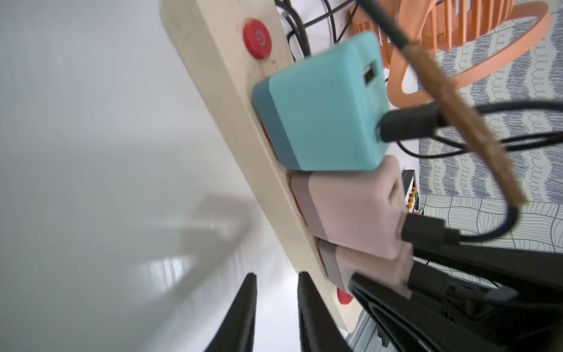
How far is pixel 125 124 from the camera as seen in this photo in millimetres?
77

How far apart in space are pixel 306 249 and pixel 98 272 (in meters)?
0.099

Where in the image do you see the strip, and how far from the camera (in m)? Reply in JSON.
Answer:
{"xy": [213, 91], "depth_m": 0.091}

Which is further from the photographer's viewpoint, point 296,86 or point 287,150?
point 287,150

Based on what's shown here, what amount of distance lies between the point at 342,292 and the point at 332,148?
0.122 metres

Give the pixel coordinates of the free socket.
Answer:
(344, 297)

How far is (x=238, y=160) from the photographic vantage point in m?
0.114

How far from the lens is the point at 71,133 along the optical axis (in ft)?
0.220

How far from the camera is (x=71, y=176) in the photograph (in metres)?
0.067

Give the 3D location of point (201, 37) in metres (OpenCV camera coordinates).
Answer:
(-0.030, -0.049, 0.077)

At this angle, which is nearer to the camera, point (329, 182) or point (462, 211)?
point (329, 182)

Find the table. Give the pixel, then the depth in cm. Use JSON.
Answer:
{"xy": [91, 152], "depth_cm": 7.1}

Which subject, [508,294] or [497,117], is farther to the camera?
[497,117]

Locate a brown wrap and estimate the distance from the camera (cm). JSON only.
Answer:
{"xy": [456, 122], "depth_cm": 5.3}

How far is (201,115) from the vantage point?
0.329ft

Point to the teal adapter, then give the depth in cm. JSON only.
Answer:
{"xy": [322, 106], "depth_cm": 6.4}

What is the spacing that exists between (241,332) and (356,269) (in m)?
0.069

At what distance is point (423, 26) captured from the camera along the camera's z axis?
6.90 inches

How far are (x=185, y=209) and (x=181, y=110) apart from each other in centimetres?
4.4

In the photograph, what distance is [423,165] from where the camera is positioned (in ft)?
1.854

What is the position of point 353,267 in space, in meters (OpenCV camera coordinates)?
(0.041, 0.049, 0.108)

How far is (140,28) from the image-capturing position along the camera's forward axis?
0.081 metres
